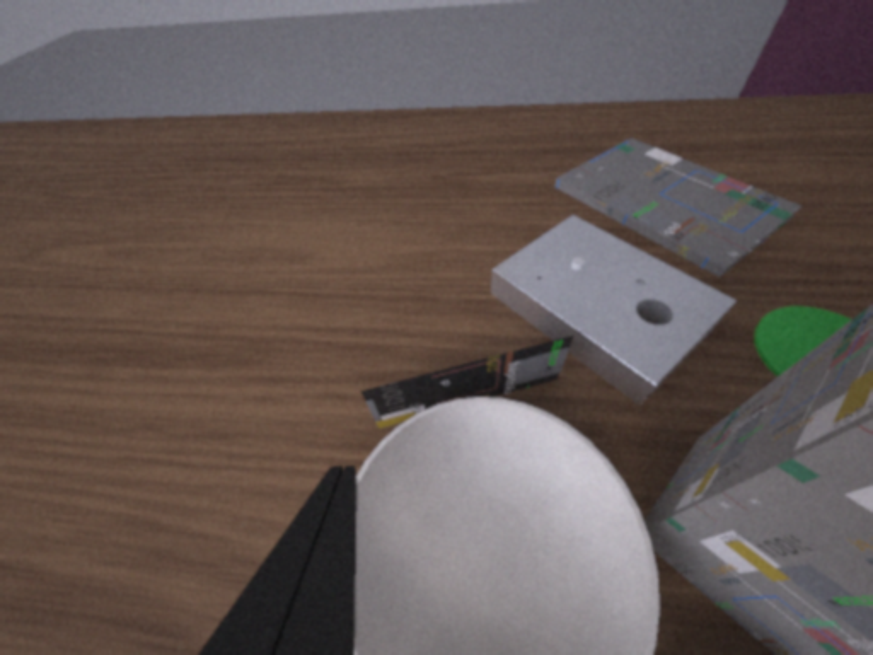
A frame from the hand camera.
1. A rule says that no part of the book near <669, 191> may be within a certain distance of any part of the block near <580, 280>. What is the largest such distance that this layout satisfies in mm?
59 mm
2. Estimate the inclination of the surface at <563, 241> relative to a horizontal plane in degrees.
0°
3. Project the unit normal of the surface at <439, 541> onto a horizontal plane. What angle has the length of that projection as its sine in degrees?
1°
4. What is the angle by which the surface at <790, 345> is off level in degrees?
0°
